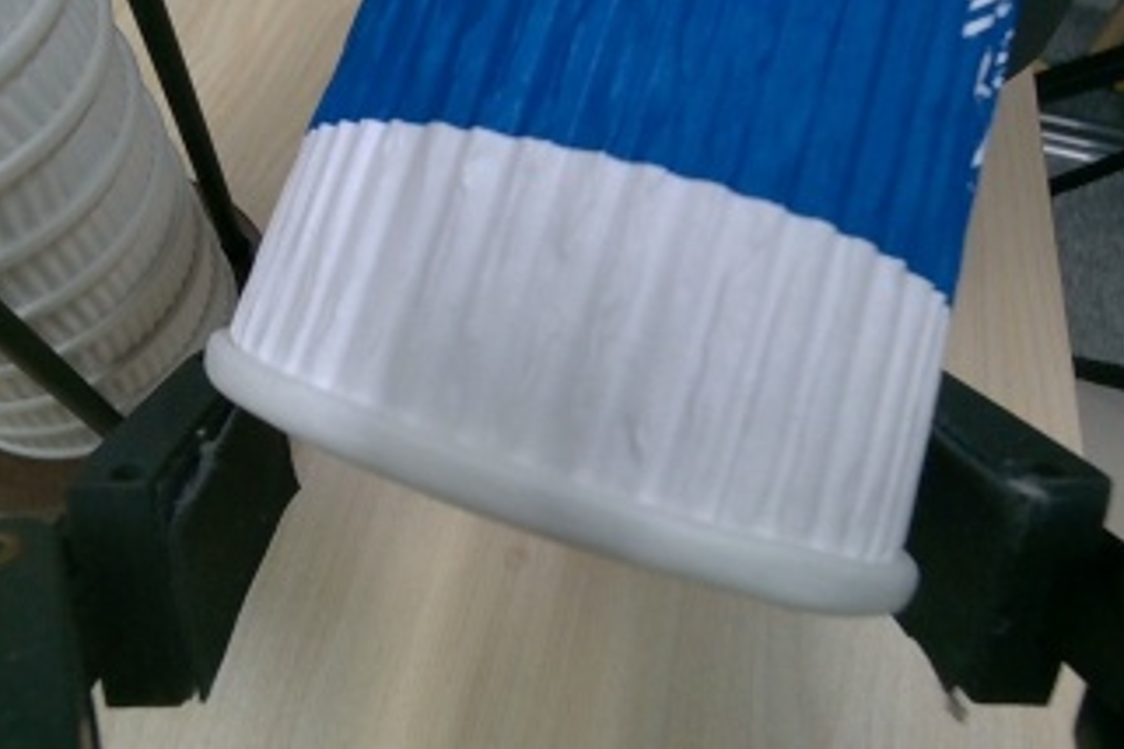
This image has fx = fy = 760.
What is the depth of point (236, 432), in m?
0.079
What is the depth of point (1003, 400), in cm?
22.4
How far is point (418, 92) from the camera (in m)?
0.061
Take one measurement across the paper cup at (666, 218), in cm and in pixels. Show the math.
True size ≈ 5.6 cm
Edge pixels: (304, 155), (952, 268)
Size in pixels = √((952 − 304)² + (268 − 155)²) = 658 px
